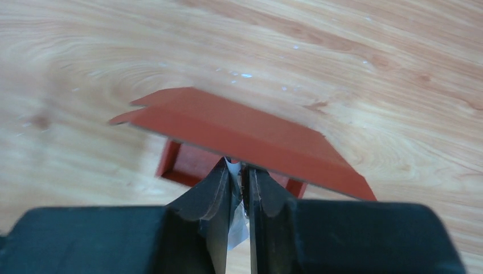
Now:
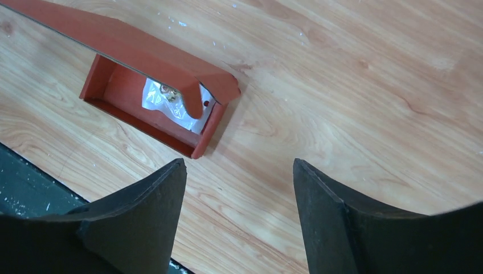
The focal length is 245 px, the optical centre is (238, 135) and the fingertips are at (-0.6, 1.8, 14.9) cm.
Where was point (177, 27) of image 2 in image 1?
[242, 80]
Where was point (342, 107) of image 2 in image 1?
[415, 120]
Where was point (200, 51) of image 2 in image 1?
[271, 100]
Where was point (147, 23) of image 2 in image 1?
[207, 81]
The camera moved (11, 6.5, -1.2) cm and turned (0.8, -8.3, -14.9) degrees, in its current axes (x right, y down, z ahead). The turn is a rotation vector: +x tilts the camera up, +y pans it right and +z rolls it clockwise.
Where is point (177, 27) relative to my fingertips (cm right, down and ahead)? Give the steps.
In image 1: (242, 80)
Lens distortion: small
Without the rotation = (242, 80) rotated by (-0.8, 8.3, 14.9) degrees = (291, 90)
Parallax in x = 291 - 177 = 114 px
Pixels from centre = 291 - 238 = 53 px
Depth = (focal length · move right - pixels from centre · move ahead) / parallax = (245 · 11 - 53 · (-1.2)) / 114 = (2695 - (-63.6)) / 114 = 2758.6 / 114 = 24.2 cm
Right of the camera = (x - centre x) · depth / focal length = (177 - 238) · 24.2 / 245 = -6.0 cm
Down from the camera = (y - centre y) · depth / focal length = (27 - 135) · 24.2 / 245 = -10.7 cm
From the fingertips = (right, down, depth) - fingertips = (-6.0, -10.7, 24.2) - (-0.6, 1.8, 14.9) = (-5.4, -12.5, 9.3) cm
Between the fingers? no
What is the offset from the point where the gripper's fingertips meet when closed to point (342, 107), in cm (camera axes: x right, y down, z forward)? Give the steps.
In image 1: (415, 120)
Lens distortion: small
Without the rotation = (415, 120) rotated by (-0.8, 8.3, 14.9) degrees = (473, 179)
Parallax in x = 473 - 342 = 131 px
Pixels from centre = 473 - 238 = 235 px
Depth = (focal length · move right - pixels from centre · move ahead) / parallax = (245 · 11 - 235 · (-1.2)) / 131 = (2695 - (-282)) / 131 = 2977 / 131 = 22.7 cm
Right of the camera = (x - centre x) · depth / focal length = (342 - 238) · 22.7 / 245 = 9.6 cm
Down from the camera = (y - centre y) · depth / focal length = (107 - 135) · 22.7 / 245 = -2.6 cm
From the fingertips = (right, down, depth) - fingertips = (9.6, -2.6, 22.7) - (-0.6, 1.8, 14.9) = (10.2, -4.4, 7.8) cm
Between the fingers? no
